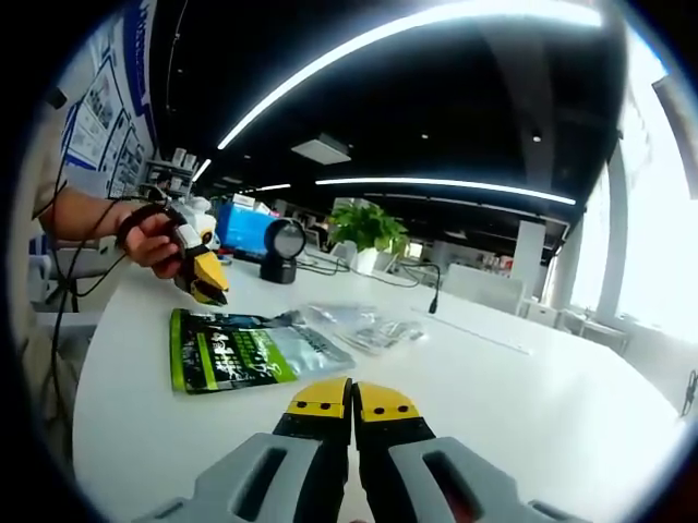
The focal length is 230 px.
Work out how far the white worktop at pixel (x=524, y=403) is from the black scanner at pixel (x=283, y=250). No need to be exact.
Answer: approx. 48 cm
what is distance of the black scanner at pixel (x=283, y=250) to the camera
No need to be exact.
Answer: approx. 46 cm
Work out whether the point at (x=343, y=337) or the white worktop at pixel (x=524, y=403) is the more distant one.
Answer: the point at (x=343, y=337)
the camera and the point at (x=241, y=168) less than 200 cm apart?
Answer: no
